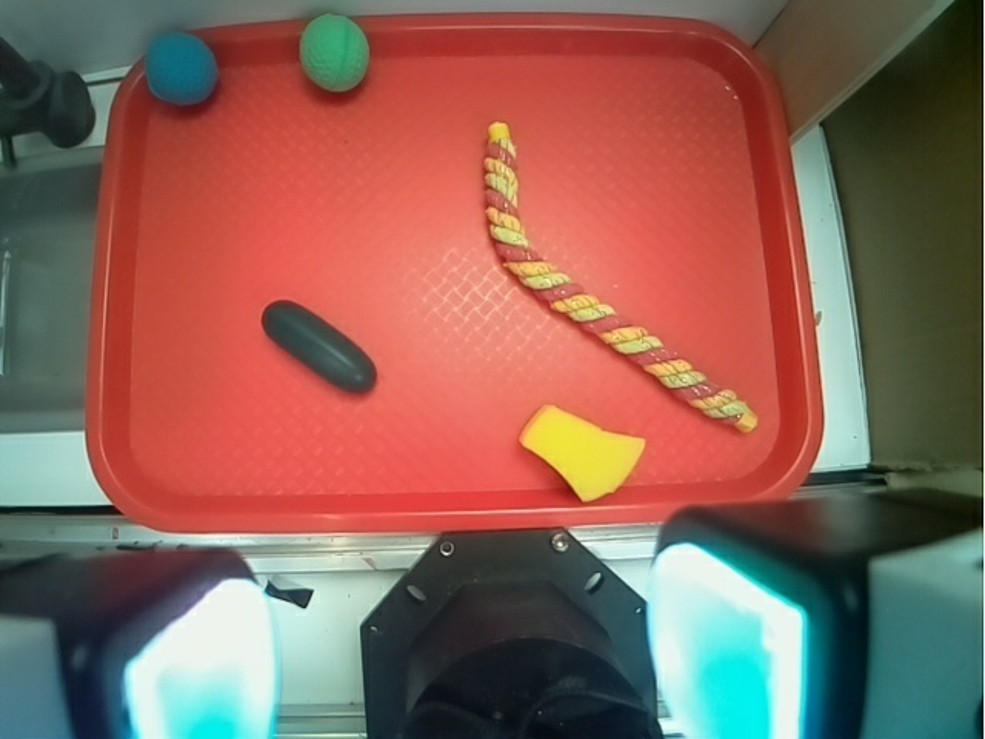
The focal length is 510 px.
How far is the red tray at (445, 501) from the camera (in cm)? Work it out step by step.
True size ≈ 41.4 cm
Opposite edges: (93, 284), (804, 262)
Apparent size = sqrt((804 - 93)^2 + (284 - 262)^2) = 711 px
Depth = focal length * true size / apparent size = 510 * 41.4 / 711 = 29.7 cm
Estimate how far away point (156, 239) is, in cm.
29.4
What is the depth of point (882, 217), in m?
0.274
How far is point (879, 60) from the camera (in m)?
0.224
